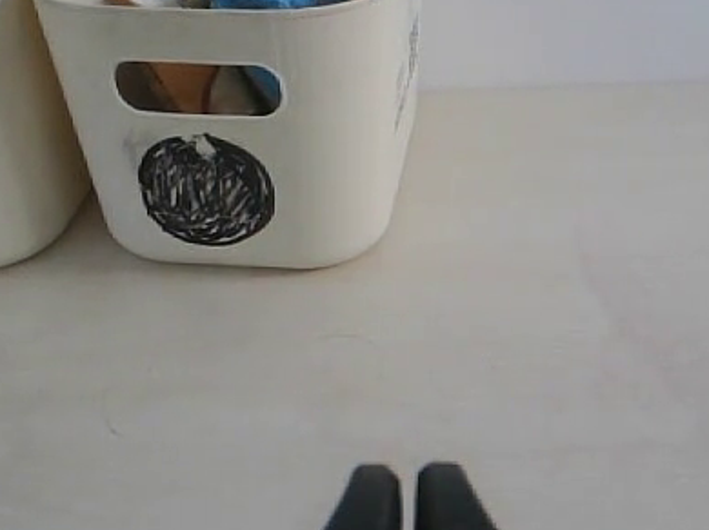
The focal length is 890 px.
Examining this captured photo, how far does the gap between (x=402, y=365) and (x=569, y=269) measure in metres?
0.12

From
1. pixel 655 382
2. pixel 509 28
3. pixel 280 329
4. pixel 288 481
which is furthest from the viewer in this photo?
pixel 509 28

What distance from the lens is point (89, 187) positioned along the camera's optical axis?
54.9cm

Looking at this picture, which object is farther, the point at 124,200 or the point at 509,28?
the point at 509,28

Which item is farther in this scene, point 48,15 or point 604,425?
point 48,15

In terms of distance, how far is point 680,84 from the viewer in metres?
0.67

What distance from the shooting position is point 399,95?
48.6 cm

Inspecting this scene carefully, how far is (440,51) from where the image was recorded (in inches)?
25.91

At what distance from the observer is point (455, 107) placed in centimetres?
65.1

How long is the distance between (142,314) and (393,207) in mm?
161

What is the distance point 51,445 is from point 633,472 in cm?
23.9

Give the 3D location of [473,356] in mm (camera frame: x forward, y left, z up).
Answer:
(415, -56, -43)

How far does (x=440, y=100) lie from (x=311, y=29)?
28.3 cm

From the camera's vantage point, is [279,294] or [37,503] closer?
[37,503]

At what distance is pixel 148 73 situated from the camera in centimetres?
43.5

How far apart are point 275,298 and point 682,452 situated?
21.3 centimetres

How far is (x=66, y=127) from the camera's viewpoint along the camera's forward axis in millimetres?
498

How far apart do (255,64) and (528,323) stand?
0.579 feet

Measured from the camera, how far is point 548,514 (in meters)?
0.33

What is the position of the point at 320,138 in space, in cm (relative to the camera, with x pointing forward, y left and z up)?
(42.7, 1.6, 6.0)

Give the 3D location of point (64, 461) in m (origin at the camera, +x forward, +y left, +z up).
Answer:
(0.375, 0.118, -0.081)

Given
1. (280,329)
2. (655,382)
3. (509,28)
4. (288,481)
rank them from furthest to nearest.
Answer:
1. (509,28)
2. (280,329)
3. (655,382)
4. (288,481)

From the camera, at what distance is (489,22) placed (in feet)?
2.11
